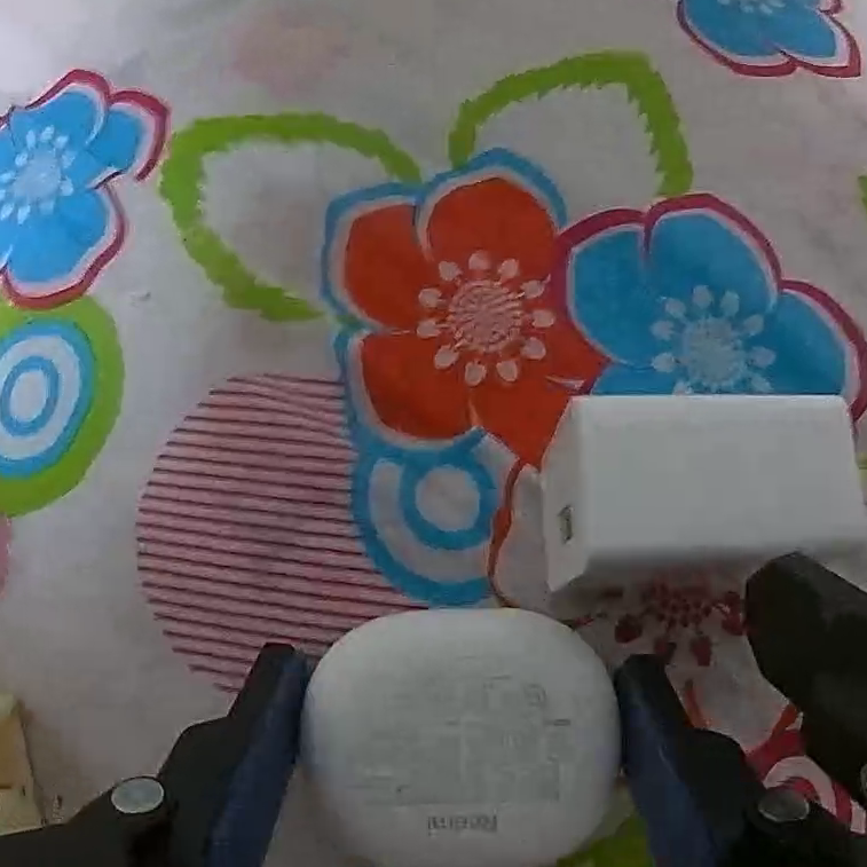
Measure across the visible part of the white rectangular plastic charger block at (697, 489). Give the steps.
True size ≈ 2.5 cm
Edge pixels: (684, 396), (709, 565)
Size in pixels = sqrt((709 - 684)^2 + (565 - 396)^2) = 171 px
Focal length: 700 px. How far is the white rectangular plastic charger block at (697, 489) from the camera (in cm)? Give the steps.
Depth = focal length * true size / size in pixels = 700 * 2.5 / 171 = 10.2 cm
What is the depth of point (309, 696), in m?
0.105
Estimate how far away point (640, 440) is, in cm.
9.7
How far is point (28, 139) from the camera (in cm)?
15.5
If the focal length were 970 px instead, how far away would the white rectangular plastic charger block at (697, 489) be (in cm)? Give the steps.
Depth = focal length * true size / size in pixels = 970 * 2.5 / 171 = 14.2 cm
